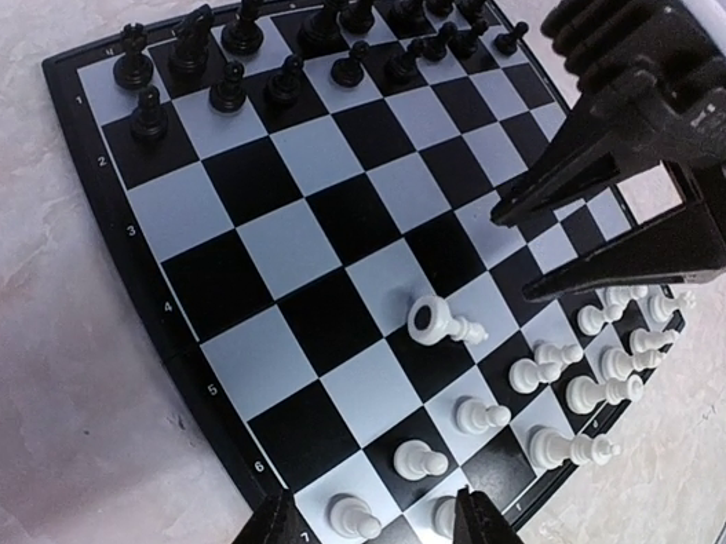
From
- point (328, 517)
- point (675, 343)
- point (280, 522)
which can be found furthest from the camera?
point (675, 343)

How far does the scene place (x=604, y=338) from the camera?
0.242m

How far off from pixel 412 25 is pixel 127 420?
0.242 m

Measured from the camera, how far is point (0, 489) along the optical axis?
133 mm

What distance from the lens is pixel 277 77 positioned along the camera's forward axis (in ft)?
0.638

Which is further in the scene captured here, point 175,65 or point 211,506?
point 175,65

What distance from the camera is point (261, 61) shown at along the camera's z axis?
20.6cm

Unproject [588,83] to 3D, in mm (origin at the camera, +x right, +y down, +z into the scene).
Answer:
(41, -35, 78)

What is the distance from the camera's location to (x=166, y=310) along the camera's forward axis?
0.163m

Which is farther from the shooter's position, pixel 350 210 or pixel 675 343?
pixel 675 343

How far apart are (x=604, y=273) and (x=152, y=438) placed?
0.174m

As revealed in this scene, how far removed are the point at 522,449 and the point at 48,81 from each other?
0.862 feet

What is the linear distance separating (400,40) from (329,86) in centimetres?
5.9

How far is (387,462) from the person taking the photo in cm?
17.8

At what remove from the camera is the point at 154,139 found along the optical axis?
0.176m

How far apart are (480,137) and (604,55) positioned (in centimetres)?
17.2

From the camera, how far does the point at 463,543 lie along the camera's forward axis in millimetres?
82

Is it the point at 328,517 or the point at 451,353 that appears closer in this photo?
the point at 328,517

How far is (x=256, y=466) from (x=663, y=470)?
26.3cm

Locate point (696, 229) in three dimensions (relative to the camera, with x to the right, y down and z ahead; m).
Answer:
(0.100, -0.013, 0.123)

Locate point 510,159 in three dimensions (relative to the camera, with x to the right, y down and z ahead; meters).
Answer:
(0.079, -0.061, 0.249)

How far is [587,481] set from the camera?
23.3 cm

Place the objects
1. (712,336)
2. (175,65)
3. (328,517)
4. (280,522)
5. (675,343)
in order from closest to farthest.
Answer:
(280,522) → (328,517) → (175,65) → (675,343) → (712,336)
